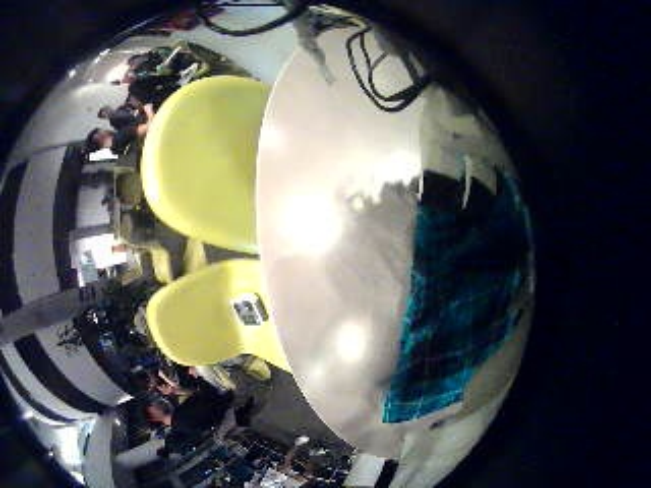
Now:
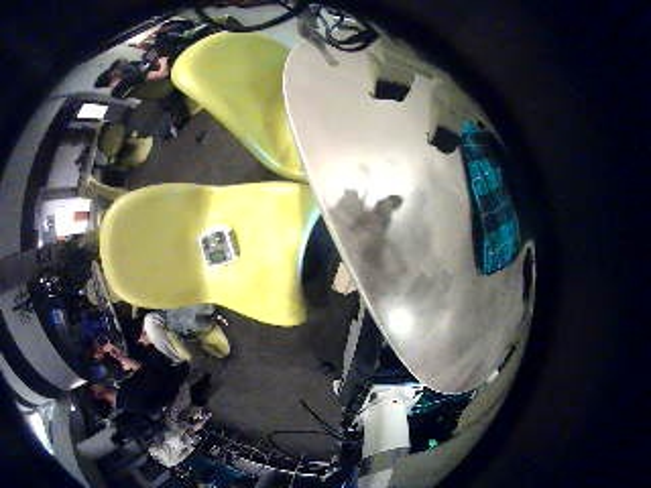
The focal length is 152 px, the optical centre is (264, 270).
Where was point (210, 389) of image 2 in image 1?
[253, 409]
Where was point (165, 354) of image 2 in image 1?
[213, 384]
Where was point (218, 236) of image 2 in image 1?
[247, 306]
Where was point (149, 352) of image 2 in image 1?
[198, 384]
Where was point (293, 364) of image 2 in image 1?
hidden
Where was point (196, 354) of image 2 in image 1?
[240, 382]
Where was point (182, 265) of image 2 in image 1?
[220, 327]
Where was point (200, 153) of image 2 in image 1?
hidden
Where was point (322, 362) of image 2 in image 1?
hidden
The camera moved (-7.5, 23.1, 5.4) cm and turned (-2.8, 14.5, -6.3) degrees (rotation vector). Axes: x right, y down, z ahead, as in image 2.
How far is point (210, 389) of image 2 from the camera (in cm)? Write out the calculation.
Same point in image 1: (253, 409)
Lens distortion: too large to triangulate
Depth by eye ≈ 101.3 cm
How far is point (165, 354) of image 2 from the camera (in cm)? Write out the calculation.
Same point in image 1: (213, 384)
Lens distortion: too large to triangulate
Depth by eye ≈ 88.1 cm
